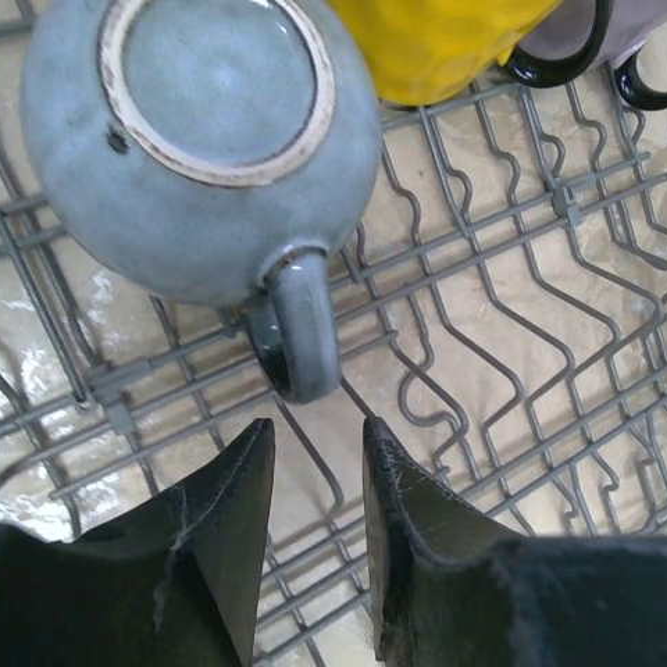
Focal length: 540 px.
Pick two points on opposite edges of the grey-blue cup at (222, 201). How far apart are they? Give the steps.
True size ≈ 8.0 cm
Edge pixels: (50, 201), (367, 201)
Apparent size = 367 - 50 = 317 px
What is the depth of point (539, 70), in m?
0.239
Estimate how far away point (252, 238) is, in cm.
13.1
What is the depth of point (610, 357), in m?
0.295
